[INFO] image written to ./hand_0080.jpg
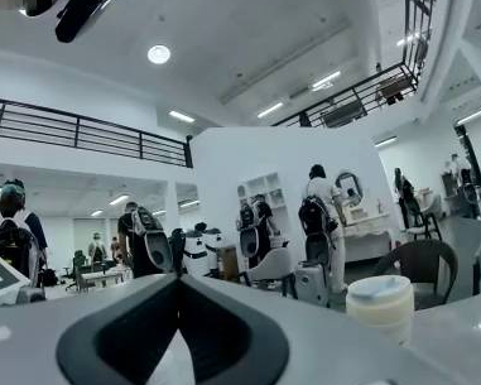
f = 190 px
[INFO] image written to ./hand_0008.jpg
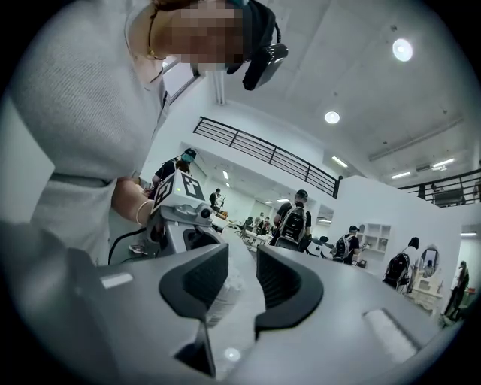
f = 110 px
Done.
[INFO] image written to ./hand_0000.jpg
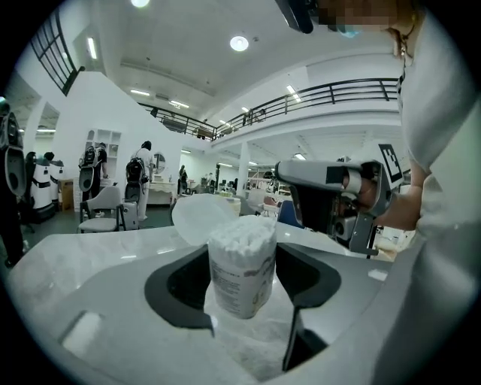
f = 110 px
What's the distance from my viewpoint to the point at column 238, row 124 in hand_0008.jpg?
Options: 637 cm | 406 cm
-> 406 cm
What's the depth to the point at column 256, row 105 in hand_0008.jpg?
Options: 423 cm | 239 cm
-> 423 cm
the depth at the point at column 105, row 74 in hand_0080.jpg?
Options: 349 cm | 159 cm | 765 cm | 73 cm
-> 349 cm
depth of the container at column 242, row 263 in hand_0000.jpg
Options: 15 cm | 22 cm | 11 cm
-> 11 cm
